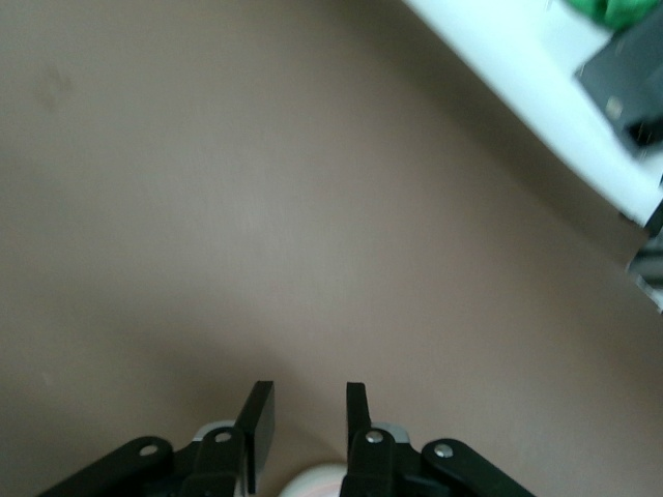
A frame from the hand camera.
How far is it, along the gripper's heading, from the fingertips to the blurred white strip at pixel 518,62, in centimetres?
26 cm
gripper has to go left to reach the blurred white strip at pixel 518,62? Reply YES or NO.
NO
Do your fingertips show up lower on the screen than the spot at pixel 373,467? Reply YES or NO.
NO
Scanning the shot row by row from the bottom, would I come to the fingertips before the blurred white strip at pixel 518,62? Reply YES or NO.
YES
